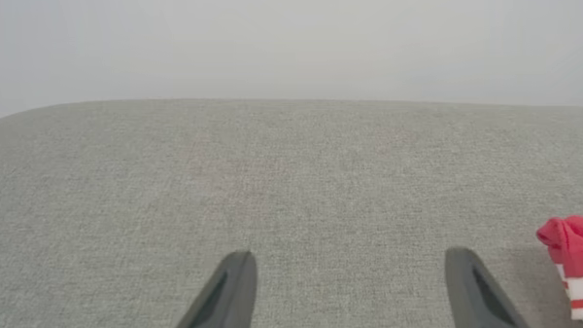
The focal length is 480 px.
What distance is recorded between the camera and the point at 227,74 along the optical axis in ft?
2.076

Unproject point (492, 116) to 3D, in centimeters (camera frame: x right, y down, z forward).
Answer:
(17.3, -4.2, 39.7)

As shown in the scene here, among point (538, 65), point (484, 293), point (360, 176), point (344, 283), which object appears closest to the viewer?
point (484, 293)

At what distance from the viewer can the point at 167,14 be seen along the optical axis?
600 millimetres

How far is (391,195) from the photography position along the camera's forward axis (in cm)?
29.0

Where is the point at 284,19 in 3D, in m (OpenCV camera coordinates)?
(-0.006, -0.169, 0.591)

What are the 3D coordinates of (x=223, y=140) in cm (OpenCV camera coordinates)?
(-4.9, -1.7, 37.1)

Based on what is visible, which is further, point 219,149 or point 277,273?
point 219,149

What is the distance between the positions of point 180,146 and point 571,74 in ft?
1.681

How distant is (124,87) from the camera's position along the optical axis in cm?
64.9

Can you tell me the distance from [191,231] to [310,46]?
385 millimetres

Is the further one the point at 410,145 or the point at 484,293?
the point at 410,145

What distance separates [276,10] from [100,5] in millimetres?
202

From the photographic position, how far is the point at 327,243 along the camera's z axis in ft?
0.838

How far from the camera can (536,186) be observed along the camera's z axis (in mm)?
289

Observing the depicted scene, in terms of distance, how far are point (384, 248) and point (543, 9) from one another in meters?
0.462

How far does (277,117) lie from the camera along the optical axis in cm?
40.8

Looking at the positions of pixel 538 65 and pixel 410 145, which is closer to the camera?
pixel 410 145

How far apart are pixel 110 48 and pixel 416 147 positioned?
43.7 cm

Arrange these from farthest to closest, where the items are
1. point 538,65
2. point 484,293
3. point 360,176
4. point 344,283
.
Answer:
point 538,65
point 360,176
point 344,283
point 484,293

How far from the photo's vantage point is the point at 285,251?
0.254m

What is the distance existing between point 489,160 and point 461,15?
312 millimetres

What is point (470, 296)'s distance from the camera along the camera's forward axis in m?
0.084
